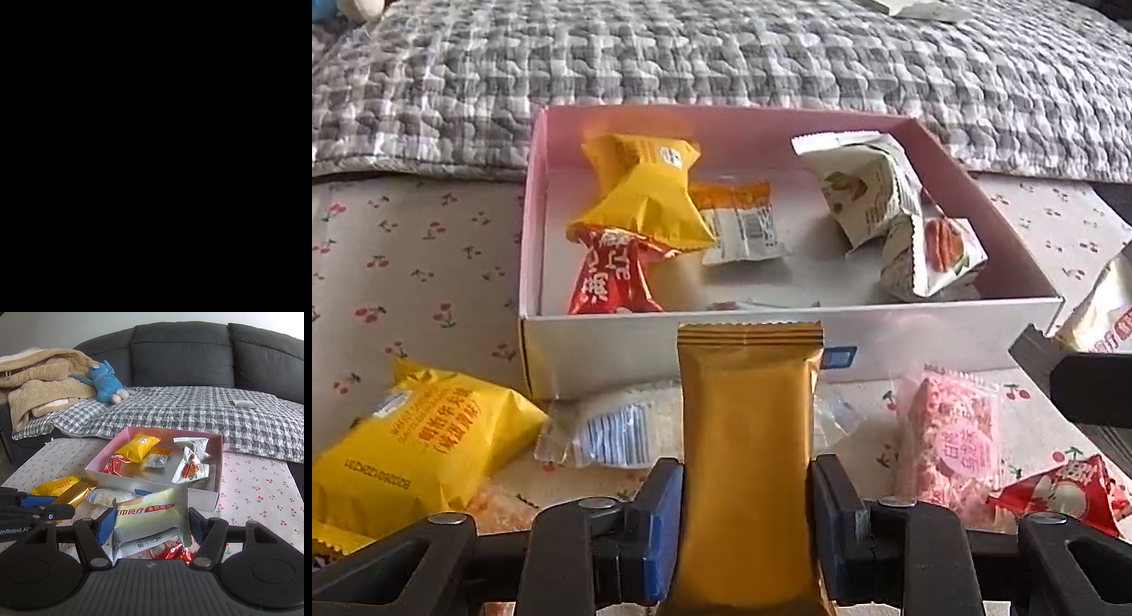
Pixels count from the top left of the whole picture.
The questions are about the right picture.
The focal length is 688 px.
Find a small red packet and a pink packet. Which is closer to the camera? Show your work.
Small red packet: at (1065, 492), depth ≈ 22.8 cm
Pink packet: at (951, 440), depth ≈ 25.5 cm
Depths: 22.8 < 25.5
Closer: small red packet
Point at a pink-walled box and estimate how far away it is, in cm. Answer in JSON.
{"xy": [913, 335], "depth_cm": 30.0}
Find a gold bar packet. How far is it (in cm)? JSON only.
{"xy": [749, 465], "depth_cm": 12.9}
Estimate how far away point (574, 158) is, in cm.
41.4
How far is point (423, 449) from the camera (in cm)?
19.7
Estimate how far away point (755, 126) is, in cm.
42.9
